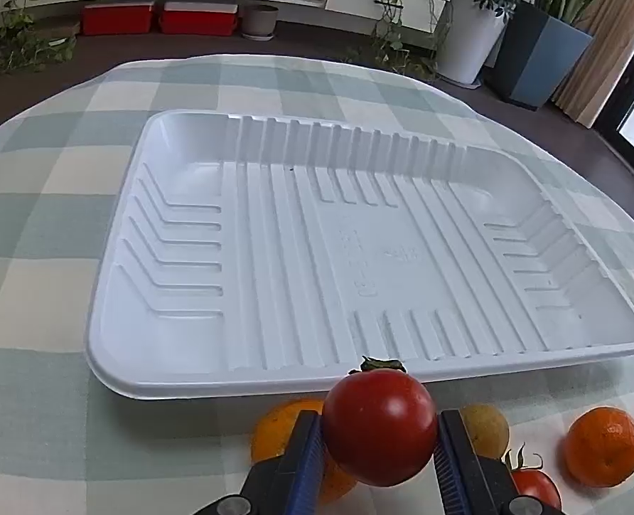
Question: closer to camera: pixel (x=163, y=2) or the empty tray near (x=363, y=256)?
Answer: The empty tray near (x=363, y=256)

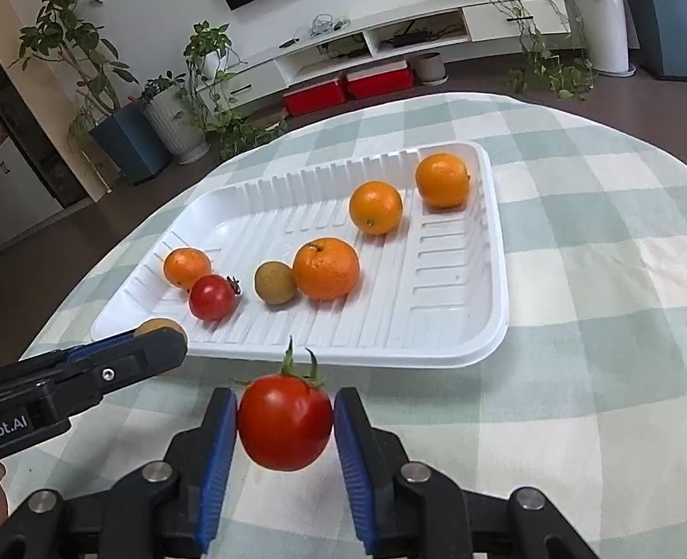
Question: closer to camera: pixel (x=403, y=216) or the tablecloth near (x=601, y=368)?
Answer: The tablecloth near (x=601, y=368)

